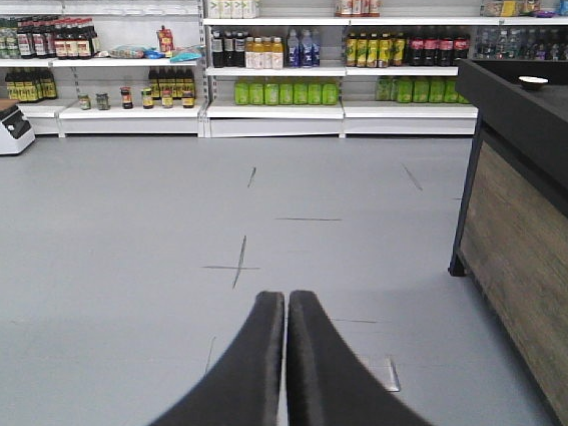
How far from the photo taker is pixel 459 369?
143.0 cm

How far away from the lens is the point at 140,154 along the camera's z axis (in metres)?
3.023

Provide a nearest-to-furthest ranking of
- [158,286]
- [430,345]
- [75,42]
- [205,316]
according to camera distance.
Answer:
1. [430,345]
2. [205,316]
3. [158,286]
4. [75,42]

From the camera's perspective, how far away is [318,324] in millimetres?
100

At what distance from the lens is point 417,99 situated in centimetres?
345.8

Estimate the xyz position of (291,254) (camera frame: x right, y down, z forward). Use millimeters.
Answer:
(27, 165, 1981)

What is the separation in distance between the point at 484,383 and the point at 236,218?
1.250 meters

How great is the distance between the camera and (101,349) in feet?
4.933

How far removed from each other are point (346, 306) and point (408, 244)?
510 mm

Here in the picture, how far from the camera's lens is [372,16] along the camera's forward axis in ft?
10.608

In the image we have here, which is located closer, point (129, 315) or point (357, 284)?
point (129, 315)

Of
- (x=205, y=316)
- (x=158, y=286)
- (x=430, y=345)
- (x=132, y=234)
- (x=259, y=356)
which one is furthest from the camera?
(x=132, y=234)

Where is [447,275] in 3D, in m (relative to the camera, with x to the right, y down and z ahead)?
(0.605, 0.231, 1.851)

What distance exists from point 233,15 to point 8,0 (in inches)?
60.87

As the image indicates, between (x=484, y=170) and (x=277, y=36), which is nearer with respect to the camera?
(x=484, y=170)

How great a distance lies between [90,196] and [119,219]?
32.9 centimetres

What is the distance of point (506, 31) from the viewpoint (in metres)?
3.226

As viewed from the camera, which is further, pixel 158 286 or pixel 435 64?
pixel 435 64

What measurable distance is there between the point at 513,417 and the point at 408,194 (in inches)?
53.56

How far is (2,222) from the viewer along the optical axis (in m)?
2.239

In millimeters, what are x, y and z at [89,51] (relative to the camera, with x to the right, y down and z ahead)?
(-1260, -1048, 3228)

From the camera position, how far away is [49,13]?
3.380 meters

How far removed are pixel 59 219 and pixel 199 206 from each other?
0.622 meters
